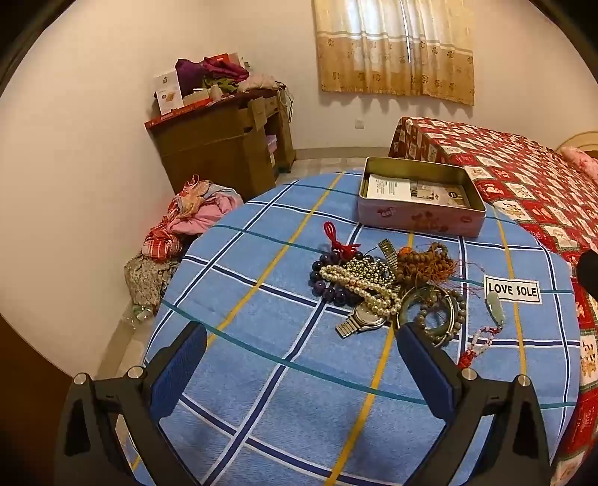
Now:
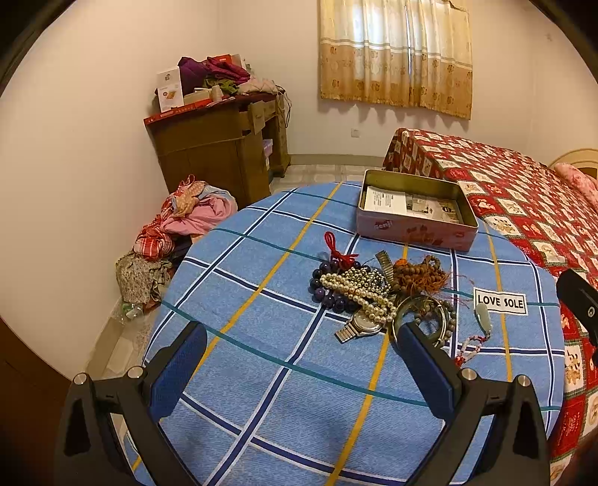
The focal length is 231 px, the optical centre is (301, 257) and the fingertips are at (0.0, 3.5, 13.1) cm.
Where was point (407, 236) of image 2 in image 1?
[412, 223]
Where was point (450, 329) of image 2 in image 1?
[459, 321]
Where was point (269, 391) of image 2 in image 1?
[265, 390]
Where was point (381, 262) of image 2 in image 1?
[384, 251]
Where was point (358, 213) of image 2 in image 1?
[360, 202]
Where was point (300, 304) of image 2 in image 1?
[299, 298]
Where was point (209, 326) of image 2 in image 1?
[207, 325]
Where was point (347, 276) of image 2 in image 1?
[348, 267]
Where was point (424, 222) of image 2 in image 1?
[429, 207]
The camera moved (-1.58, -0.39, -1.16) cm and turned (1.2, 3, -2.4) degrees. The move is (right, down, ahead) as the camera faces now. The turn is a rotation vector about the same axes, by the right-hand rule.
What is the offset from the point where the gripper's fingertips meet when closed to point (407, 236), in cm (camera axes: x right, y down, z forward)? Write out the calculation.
Same point in image 1: (412, 223)
Lens distortion: too large to triangulate
Estimated depth ≈ 32.1 cm
Right of the camera ≈ 15.9 cm
Down from the camera ≈ -3.3 cm
Offset = (right, down, depth) - fingertips = (15.9, -3.3, 32.1) - (0.0, 3.5, 13.1) = (15.9, -6.8, 19.0) cm
Between the fingers? no
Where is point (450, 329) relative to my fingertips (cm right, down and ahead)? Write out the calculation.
Same point in image 1: (459, 321)
Lens distortion: large, but it has little effect on this depth
Corrected for the turn = (459, 321) rotated by (-1.2, -3, 2.4) degrees = (440, 330)
Parallax in x = 440 - 450 = -10 px
Pixels from centre = 440 - 301 = 139 px
Depth = (focal length × move right - pixels from centre × move ahead) / parallax = (231 × (-1.58) - 139 × (-1.16)) / (-10) = (-364.98 - (-161.24)) / (-10) = -203.74 / (-10) = 20.4 cm
Right of the camera ≈ 16.2 cm
Down from the camera ≈ 7.8 cm
Offset = (right, down, depth) - fingertips = (16.2, 7.8, 20.4) - (0.0, 3.5, 13.1) = (16.2, 4.3, 7.3) cm
Between the fingers? no
